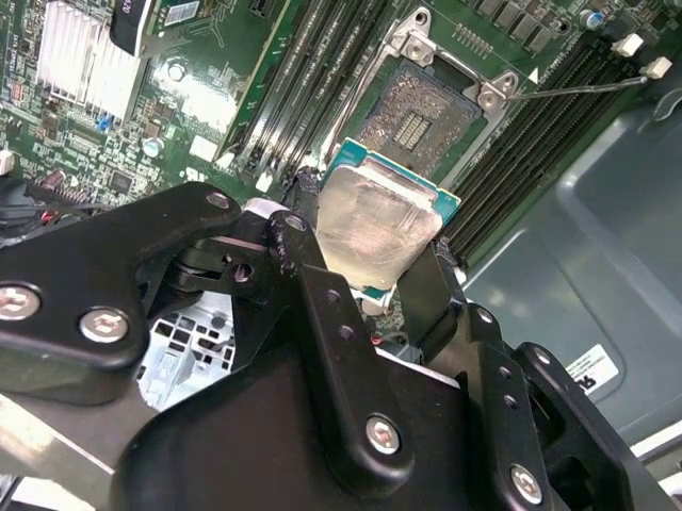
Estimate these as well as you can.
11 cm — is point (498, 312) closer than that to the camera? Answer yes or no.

no

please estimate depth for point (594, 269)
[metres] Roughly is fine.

The depth is 0.20 m.

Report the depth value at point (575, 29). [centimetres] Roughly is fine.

Approximately 20 cm.

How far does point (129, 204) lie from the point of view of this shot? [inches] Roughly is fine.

About 3 in.

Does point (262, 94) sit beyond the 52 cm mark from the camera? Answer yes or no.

no

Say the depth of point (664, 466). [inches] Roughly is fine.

Depth: 6 in.

